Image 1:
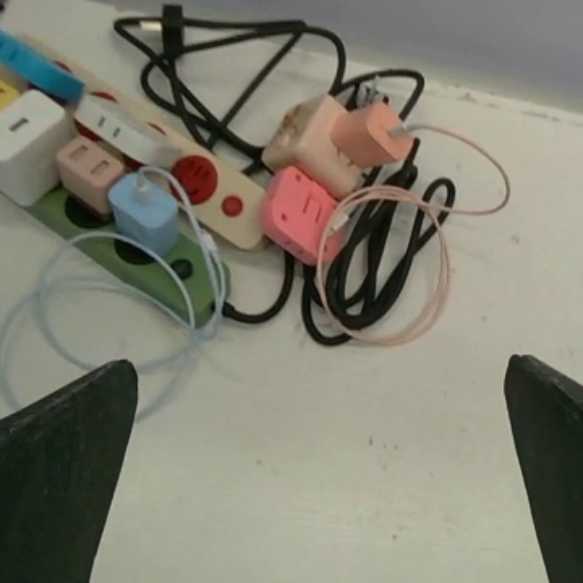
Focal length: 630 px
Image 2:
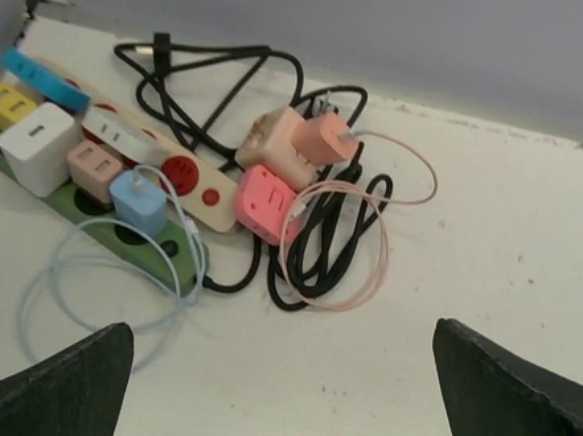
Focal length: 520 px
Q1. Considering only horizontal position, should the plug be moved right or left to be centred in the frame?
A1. right

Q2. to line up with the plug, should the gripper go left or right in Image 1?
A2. left

